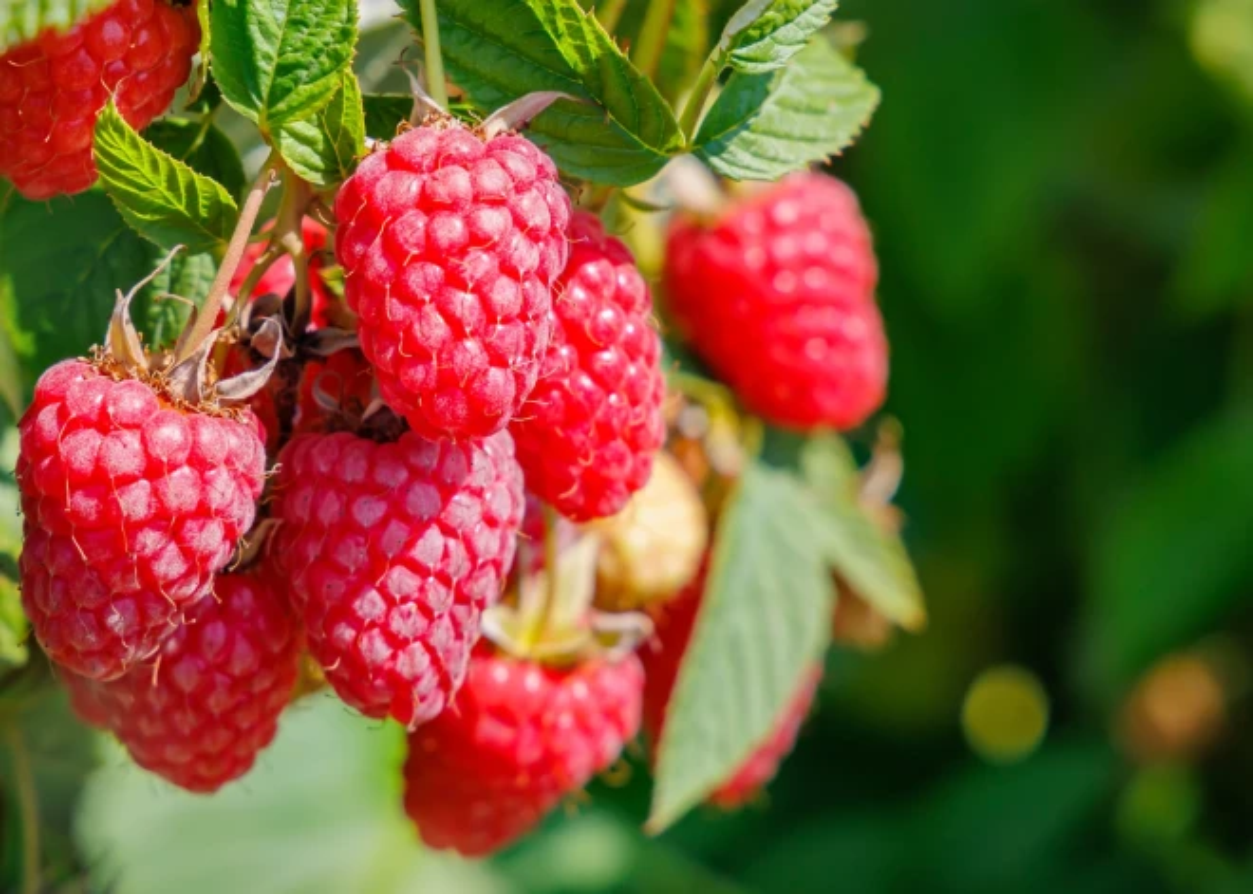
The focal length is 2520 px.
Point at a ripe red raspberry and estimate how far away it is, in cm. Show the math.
Position in the image: (452, 272)
Edge pixels: (452, 124), (456, 435)
Size in the image = √((456 - 452)² + (435 - 124)²) = 311 px
Physical size ≈ 2.4 cm
Distance = focal length · physical size / size in the image = 2520 · 2.4 / 311 = 19.4 cm
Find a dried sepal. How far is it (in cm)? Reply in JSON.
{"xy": [259, 374], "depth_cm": 19.6}
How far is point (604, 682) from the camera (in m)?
0.261
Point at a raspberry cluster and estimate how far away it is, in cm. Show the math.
Position in the image: (411, 456)
Edge pixels: (23, 479), (881, 395)
Size in the image = √((881 - 23)² + (479 - 395)²) = 862 px
Physical size ≈ 7.1 cm
Distance = focal length · physical size / size in the image = 2520 · 7.1 / 862 = 20.8 cm
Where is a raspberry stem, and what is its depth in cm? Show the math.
Position in the image: (228, 262)
Edge pixels: (175, 365), (276, 156)
Size in the image = √((276 - 175)² + (365 - 156)²) = 232 px
Physical size ≈ 1.8 cm
Distance = focal length · physical size / size in the image = 2520 · 1.8 / 232 = 19.6 cm
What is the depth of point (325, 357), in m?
0.206
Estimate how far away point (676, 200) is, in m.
0.299
